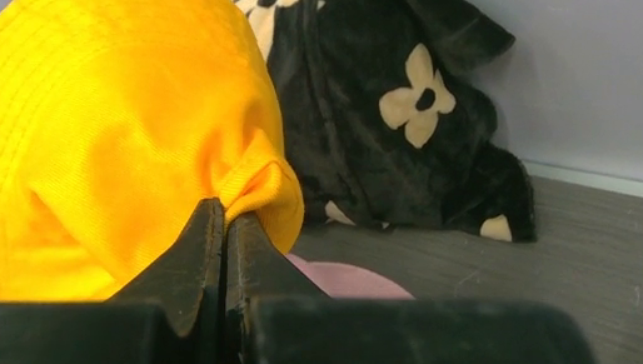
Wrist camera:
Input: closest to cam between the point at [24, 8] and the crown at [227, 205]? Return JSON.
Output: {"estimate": "crown at [227, 205]"}
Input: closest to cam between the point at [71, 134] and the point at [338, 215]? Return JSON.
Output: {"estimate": "point at [71, 134]"}
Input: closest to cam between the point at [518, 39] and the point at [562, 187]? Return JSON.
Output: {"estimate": "point at [518, 39]"}
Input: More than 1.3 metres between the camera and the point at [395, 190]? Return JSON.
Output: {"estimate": false}
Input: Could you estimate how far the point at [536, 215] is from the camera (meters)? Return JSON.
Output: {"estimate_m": 0.635}
